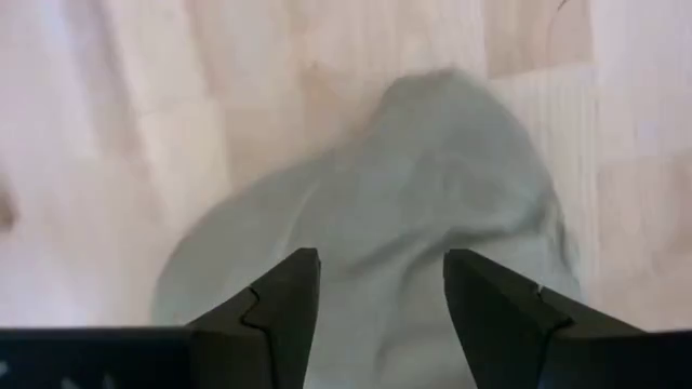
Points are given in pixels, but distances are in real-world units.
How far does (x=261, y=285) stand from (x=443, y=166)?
122 millimetres

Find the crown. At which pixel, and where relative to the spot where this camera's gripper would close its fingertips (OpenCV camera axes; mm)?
[434,162], offset (32, -35, 64)

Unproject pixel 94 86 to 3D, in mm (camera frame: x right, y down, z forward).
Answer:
(-135, -58, 186)

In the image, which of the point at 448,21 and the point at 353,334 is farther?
the point at 353,334

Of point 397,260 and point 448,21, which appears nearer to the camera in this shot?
point 448,21

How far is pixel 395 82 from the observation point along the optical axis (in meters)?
0.168

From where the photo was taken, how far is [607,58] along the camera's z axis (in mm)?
155

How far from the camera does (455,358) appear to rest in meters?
0.191

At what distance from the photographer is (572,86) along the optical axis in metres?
0.159

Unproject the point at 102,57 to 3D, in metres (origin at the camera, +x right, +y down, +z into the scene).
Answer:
(-0.129, -0.072, 0.182)

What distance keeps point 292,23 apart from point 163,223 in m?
0.128

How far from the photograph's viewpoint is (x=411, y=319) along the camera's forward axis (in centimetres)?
19.0

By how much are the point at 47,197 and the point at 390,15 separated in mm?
217

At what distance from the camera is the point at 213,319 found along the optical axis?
0.201 ft

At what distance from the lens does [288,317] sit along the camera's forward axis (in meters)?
0.069

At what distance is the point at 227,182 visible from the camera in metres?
0.188

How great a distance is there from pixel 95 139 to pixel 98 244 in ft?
0.202
